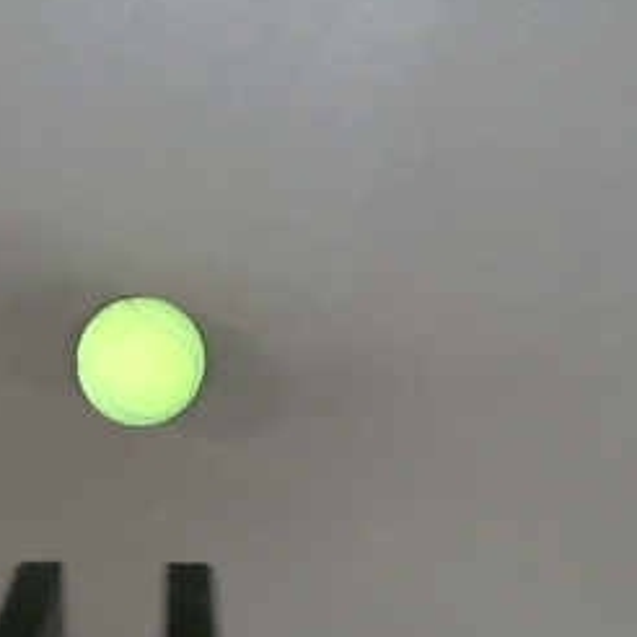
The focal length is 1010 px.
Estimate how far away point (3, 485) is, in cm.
56.3
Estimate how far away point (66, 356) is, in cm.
54.9
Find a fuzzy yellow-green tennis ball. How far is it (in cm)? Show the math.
Position in the image: (141, 345)
Edge pixels: (78, 361), (203, 361)
Size in pixels = 203 - 78 = 125 px
Actual size ≈ 6.0 cm
Distance from the camera = focal length · actual size / size in pixels = 1010 · 6.0 / 125 = 48.5 cm
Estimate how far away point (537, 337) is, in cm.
54.4
